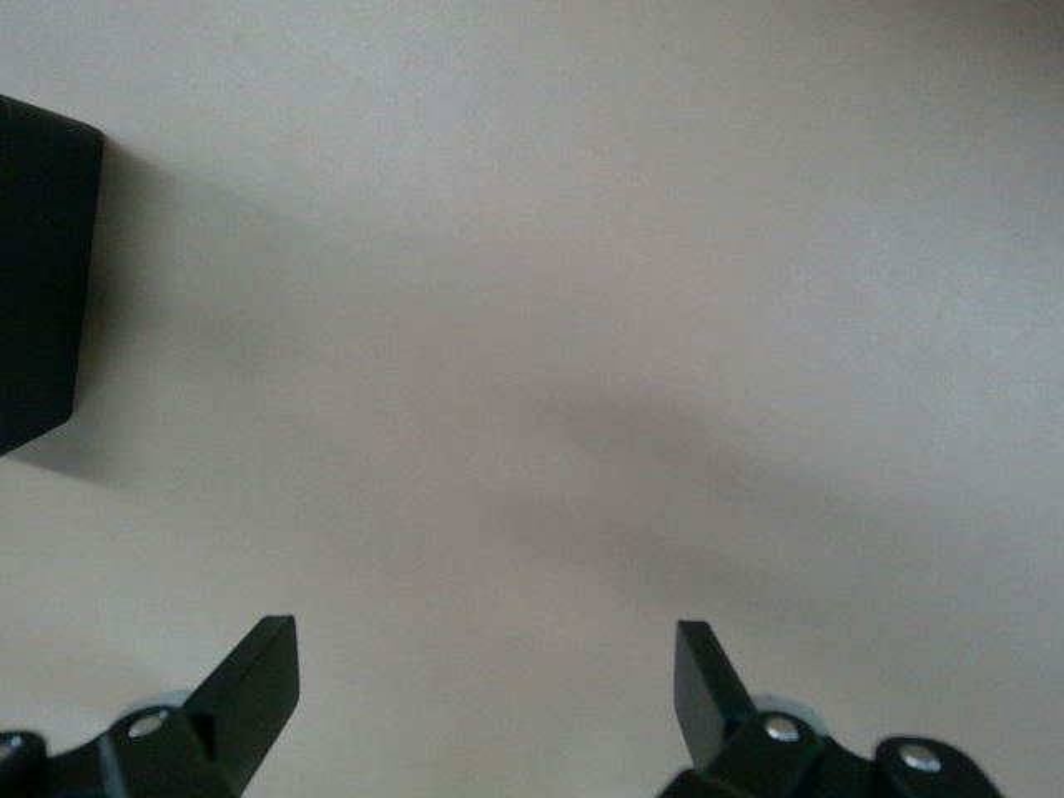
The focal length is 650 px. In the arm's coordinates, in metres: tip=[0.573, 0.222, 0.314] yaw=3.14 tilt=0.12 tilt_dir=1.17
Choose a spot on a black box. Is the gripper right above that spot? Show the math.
Black box: pixel (50, 153)
Where the gripper would land: (536, 386)
Gap right in the picture ≈ -0.295 m
Gap up in the picture ≈ 0.161 m
Picture right, in the arm's axes = (cos(yaw), sin(yaw)) = (cos(3.14), sin(3.14)) = (-1.000, 0.002)
Picture up, in the arm's axes = (-sin(yaw), cos(yaw)) = (-0.002, -1.000)
Move = gap right * picture right + gap up * picture up = -0.295 * (-1.000, 0.002) + 0.161 * (-0.002, -1.000) = (0.295, -0.162) m
Target = tip + move = (0.573, 0.222) + (0.295, -0.162) = (0.868, 0.060) m
Distance to move = sqrt(0.295^2 + (-0.162)^2) = 0.337 m
Lined up (within 0.02 m)? 0.337 >= 0.02, so no
